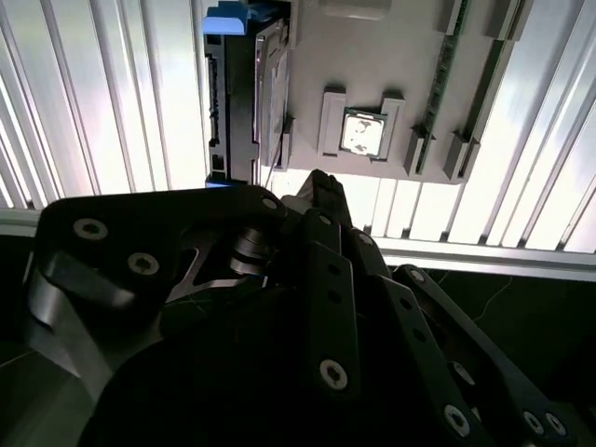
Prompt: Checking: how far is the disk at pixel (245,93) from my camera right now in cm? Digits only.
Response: 16.0

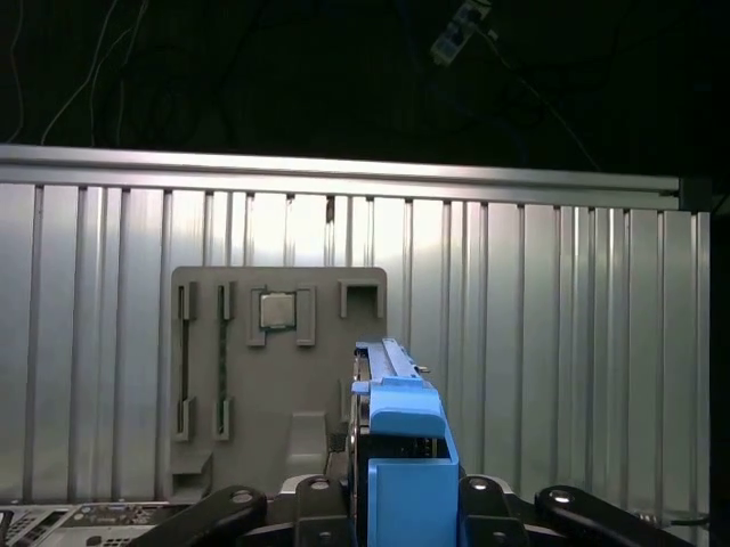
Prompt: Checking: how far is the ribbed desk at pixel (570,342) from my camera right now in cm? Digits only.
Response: 47.8

